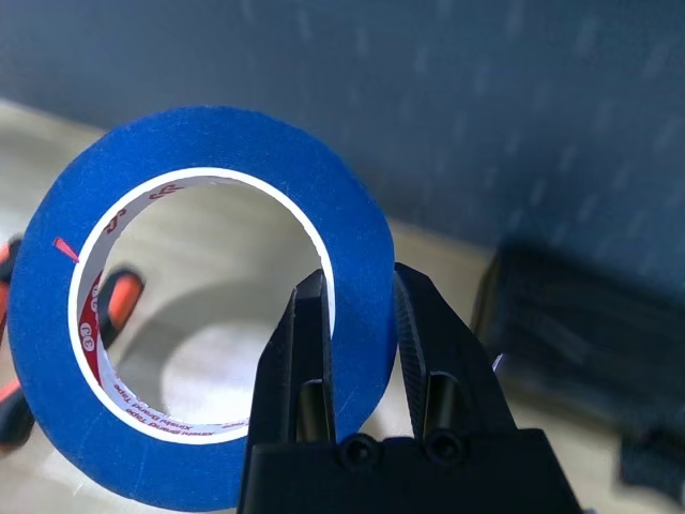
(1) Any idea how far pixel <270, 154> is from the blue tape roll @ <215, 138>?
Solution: 18 millimeters
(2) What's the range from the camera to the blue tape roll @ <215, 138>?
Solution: 131 millimeters
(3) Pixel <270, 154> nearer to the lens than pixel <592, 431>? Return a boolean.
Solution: true
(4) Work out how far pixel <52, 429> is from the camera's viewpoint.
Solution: 120 millimeters
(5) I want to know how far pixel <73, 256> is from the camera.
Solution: 126 millimeters
